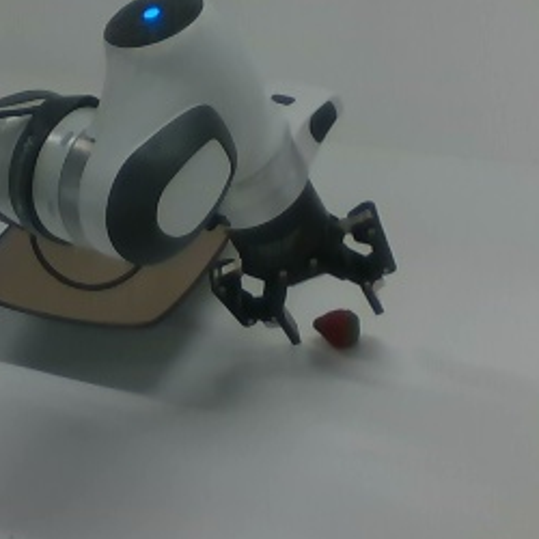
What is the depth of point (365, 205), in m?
1.00
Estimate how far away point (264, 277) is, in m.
1.02
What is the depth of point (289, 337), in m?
1.07
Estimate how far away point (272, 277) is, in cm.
101.6
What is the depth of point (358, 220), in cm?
99.5
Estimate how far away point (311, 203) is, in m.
0.96
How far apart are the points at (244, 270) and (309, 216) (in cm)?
8.1
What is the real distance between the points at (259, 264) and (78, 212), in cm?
19.6
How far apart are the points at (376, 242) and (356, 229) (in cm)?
1.8
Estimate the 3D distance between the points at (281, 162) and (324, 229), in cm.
9.1
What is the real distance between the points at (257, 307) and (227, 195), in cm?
17.2
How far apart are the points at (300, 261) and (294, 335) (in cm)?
9.0
